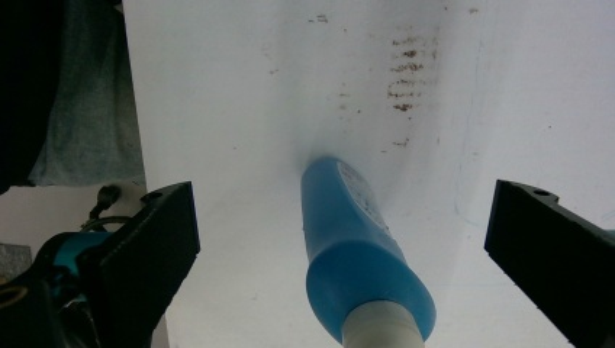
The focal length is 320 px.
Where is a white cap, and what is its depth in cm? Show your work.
Position in the image: (379, 324)
Opposite edges: (344, 324), (415, 324)
Size in pixels = 415 − 344 = 71 px
Real size ≈ 2.8 cm
Distance from the camera = focal length × real size / size in pixels = 320 × 2.8 / 71 = 12.6 cm
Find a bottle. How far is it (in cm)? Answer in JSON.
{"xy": [367, 295], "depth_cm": 13.3}
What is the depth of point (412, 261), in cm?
32.9
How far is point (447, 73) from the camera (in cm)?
27.5
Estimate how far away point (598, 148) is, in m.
0.297
